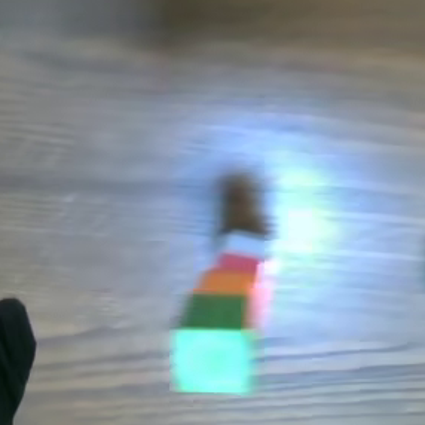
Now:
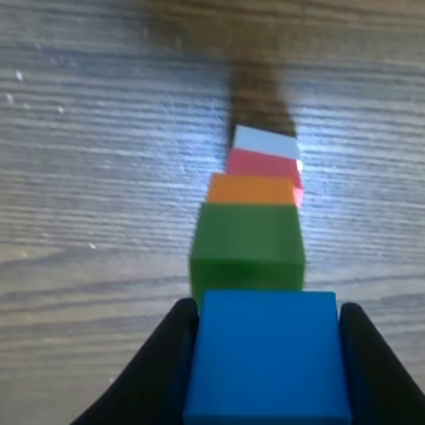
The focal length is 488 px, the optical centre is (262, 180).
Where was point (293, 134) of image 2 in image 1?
[265, 239]
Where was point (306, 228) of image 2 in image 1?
[284, 309]
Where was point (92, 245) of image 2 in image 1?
[117, 324]
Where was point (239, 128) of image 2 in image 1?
[231, 236]
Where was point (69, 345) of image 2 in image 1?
[97, 408]
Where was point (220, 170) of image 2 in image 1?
[210, 266]
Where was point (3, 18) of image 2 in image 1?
[60, 160]
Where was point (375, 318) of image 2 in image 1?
hidden
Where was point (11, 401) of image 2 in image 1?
out of view
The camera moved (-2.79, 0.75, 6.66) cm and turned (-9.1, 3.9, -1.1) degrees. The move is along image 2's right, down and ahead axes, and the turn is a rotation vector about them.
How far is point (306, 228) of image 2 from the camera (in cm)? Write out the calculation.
In image 1: (284, 309)
Lens distortion: small
With the camera's turn undone = (284, 309) rotated by (9.1, -3.9, 1.1) degrees = (249, 229)
Shift in x = 249 - 306 = -57 px
Pixels from centre = 249 - 262 = -13 px
Depth = (focal length · move right - pixels from centre · move ahead) / shift = (488 · (-2.79) - (-13) · 6.66) / (-57) = (-1361.52 - (-86.58)) / (-57) = -1274.94 / (-57) = 22.4 cm
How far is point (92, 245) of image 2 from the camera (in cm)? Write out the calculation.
In image 1: (117, 324)
Lens distortion: small
With the camera's turn undone = (117, 324) rotated by (9.1, -3.9, 1.1) degrees = (83, 242)
Shift in x = 83 - 92 = -9 px, too small to triangulate
Depth by eye ≈ 22.5 cm
